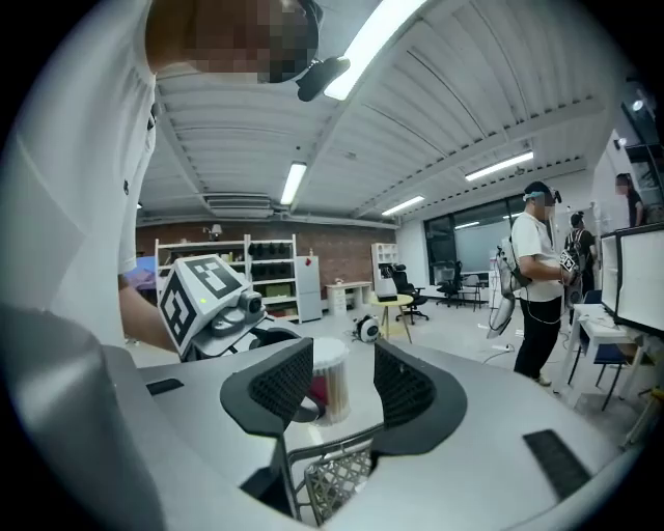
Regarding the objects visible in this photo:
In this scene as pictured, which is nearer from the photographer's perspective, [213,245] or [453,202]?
[213,245]

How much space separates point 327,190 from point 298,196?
68.4 centimetres

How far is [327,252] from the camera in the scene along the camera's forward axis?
4.493 meters

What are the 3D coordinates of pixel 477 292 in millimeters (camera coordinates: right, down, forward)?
(3325, 690, 2992)

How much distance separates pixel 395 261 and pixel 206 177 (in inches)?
220.66

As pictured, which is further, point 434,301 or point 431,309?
point 434,301

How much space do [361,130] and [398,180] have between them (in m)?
1.628

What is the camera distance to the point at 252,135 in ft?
5.013

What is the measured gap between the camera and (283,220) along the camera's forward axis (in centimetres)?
378.1

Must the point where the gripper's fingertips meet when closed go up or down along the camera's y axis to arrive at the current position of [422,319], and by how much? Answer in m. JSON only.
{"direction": "down", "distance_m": 1.111}

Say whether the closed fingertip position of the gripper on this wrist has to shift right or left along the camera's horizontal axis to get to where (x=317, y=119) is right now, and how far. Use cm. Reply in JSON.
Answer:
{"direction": "left", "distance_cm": 24.0}

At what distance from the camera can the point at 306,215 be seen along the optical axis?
3989 millimetres

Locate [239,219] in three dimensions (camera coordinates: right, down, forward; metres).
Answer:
(-2.462, -1.111, 3.418)

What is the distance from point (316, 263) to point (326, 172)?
2.058 metres

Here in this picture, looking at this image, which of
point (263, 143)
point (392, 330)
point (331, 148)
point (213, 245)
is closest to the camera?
point (263, 143)

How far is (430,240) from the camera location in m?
4.787

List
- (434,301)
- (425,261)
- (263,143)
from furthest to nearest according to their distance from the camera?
(425,261), (434,301), (263,143)

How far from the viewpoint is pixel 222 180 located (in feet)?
7.576

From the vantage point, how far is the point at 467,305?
3262 mm

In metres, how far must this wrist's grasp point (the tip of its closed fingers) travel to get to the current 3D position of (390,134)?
2.551

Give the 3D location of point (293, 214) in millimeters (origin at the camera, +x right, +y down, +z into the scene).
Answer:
(-1190, -1308, 3896)

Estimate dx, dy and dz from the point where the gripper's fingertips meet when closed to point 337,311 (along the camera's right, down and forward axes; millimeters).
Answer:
(-19, 1200, 3919)

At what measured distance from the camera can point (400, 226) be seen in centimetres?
536.1

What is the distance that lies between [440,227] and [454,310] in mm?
2642

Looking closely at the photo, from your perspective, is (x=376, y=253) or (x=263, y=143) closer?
(x=263, y=143)

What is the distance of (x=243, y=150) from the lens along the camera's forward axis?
1.757 m

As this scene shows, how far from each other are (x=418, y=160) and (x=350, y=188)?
152.0 centimetres
